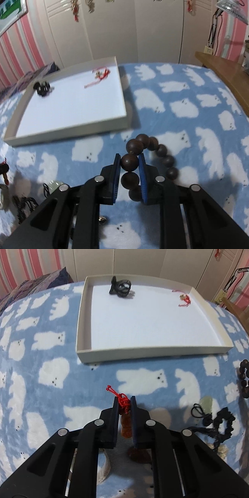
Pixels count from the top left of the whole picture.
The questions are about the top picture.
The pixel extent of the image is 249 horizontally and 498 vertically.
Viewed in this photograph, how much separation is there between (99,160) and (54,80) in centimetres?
32.8

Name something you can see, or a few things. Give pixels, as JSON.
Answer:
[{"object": "dark brown wooden bead bracelet", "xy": [144, 153]}]

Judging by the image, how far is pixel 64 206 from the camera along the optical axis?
0.046 m

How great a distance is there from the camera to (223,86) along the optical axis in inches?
10.01

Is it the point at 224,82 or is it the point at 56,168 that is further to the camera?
the point at 224,82

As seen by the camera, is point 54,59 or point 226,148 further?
point 54,59

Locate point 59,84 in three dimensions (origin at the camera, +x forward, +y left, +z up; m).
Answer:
(0.323, 0.208, 0.128)

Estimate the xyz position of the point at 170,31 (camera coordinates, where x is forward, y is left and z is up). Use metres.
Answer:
(0.701, -0.370, 0.784)

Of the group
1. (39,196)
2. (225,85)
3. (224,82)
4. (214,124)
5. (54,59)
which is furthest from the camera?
(54,59)

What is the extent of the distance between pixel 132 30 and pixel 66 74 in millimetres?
757

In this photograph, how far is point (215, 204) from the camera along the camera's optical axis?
0.128 ft

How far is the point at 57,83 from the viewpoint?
32.9cm

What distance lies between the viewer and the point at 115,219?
124 mm

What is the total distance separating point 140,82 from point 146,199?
0.264 meters

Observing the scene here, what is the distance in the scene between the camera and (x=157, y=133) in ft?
0.641

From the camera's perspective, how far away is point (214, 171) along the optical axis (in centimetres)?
14.0

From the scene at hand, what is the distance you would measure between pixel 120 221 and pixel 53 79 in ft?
1.397

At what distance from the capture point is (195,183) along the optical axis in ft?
0.451
